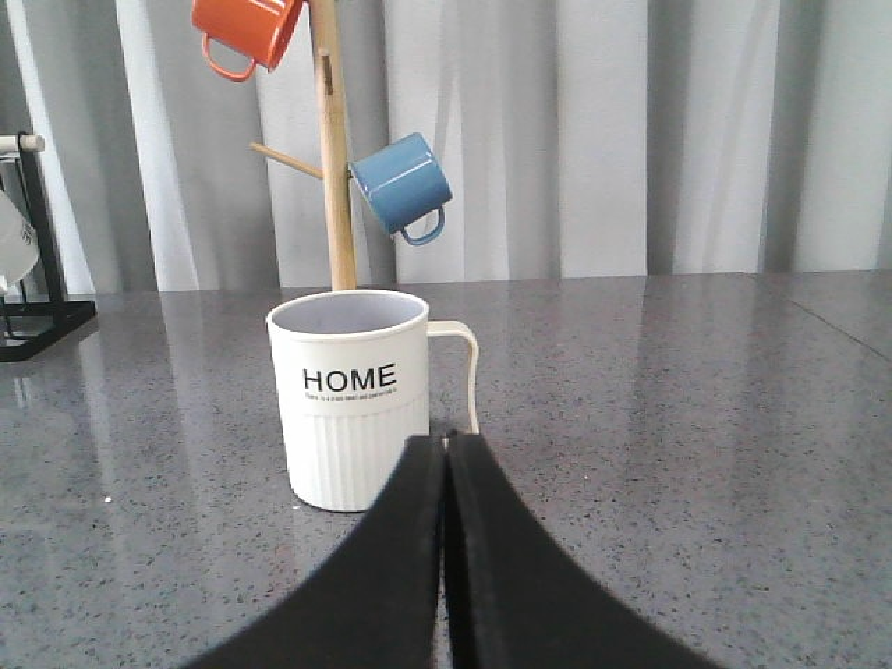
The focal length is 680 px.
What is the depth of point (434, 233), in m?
0.63
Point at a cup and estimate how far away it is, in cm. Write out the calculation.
Location: (400, 180)
Endpoints: (372, 211), (443, 175)
Size in pixels = √((443 - 372)² + (211 - 175)²) = 80 px
Actual size ≈ 6.9 cm
Depth = focal length · actual size / size in pixels = 680 · 6.9 / 80 = 58.6 cm
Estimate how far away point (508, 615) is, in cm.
6.4
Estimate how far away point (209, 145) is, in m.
0.76
